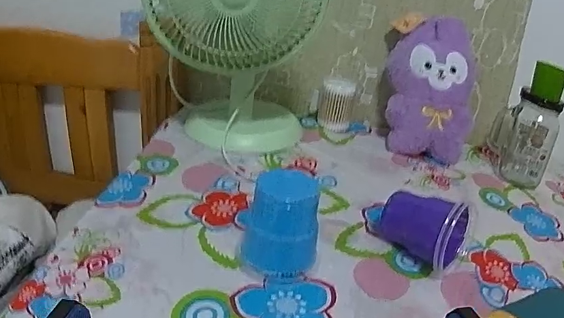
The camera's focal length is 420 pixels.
If the green cap @ column 548, row 84 and the purple cup were packed in a box in reverse order from how the photo shows them, which side would the purple cup be on, right or left?
Answer:
right
Approaching the purple cup to sweep it apart from the green cap @ column 548, row 84: come at it from the right or left, in camera terms?
Answer:
right
Viewed upside down, would the purple cup look higher in the photo than the green cap @ column 548, row 84?
Answer:
yes
Suppose the image is mirrored top-to-bottom; is the purple cup then positioned higher in it than the green cap @ column 548, row 84?
Answer:
yes
